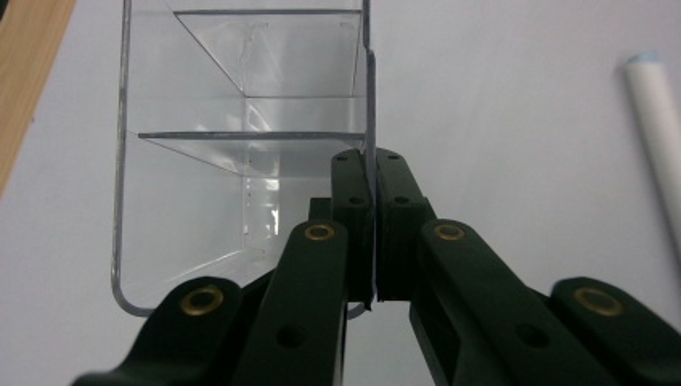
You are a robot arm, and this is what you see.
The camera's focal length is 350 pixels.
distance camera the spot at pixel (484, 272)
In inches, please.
2.5
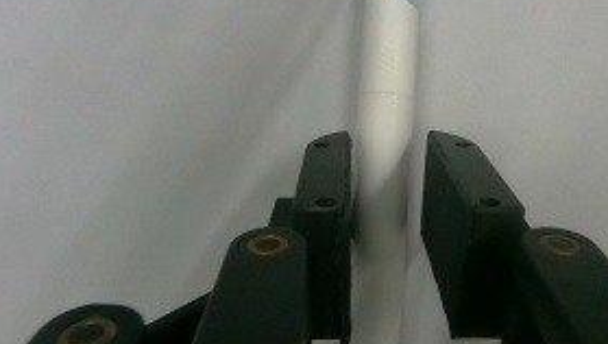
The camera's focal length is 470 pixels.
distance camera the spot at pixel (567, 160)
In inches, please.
4.3
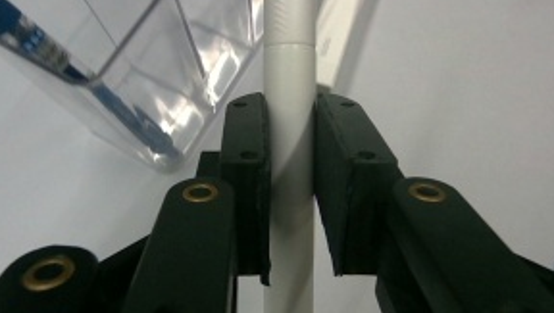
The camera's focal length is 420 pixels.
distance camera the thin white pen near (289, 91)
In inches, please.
3.6
